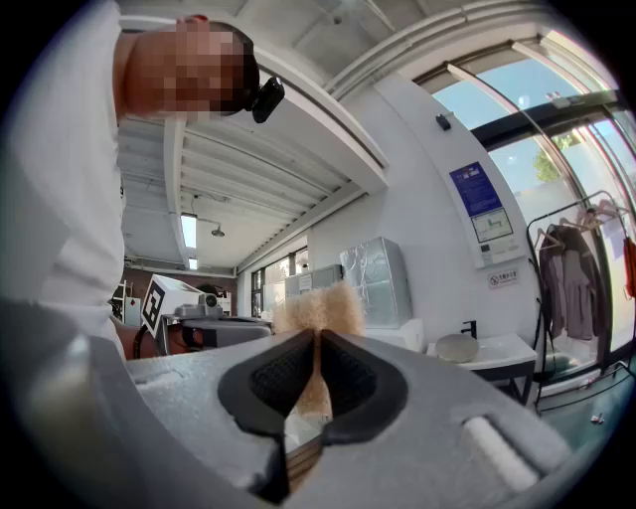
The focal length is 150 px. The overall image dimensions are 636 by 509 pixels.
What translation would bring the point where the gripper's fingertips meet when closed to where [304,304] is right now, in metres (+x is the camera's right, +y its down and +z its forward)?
(-0.005, -0.014, 0.008)

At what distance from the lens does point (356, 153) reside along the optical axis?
1.093 m

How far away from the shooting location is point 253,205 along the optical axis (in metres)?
2.061

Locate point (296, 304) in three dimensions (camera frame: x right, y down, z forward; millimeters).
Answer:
(-18, 40, 115)

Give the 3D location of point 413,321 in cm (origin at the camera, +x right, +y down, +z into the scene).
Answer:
(76.6, 54.5, 104.5)

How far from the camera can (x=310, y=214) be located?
7.520 ft

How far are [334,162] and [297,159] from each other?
0.473 m

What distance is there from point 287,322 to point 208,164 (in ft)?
6.206

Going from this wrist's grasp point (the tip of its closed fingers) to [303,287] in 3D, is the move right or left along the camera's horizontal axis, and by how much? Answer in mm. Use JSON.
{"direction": "left", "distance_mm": 173}

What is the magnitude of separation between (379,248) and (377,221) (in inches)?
23.21

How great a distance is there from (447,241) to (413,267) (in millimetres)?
375

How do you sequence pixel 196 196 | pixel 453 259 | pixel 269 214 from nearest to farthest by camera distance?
pixel 453 259
pixel 196 196
pixel 269 214

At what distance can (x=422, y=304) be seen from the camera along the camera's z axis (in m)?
1.117

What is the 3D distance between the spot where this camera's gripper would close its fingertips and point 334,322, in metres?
0.019

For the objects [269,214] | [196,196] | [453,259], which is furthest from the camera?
[269,214]

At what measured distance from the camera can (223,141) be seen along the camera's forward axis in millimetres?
1044

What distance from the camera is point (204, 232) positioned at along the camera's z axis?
8.432 ft

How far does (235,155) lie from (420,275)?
82.44 inches

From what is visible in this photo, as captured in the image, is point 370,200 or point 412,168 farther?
point 370,200

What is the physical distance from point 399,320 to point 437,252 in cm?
67.2

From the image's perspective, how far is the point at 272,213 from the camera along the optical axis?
2320 mm

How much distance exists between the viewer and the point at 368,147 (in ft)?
4.227

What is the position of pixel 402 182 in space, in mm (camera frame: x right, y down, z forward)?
(874, -761, 1368)

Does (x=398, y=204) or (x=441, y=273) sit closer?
(x=441, y=273)

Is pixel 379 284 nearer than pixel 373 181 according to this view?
Yes

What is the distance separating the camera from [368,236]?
5.348 ft

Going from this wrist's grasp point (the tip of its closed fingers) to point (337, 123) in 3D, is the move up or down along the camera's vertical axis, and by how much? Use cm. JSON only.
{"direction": "up", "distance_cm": 117.9}
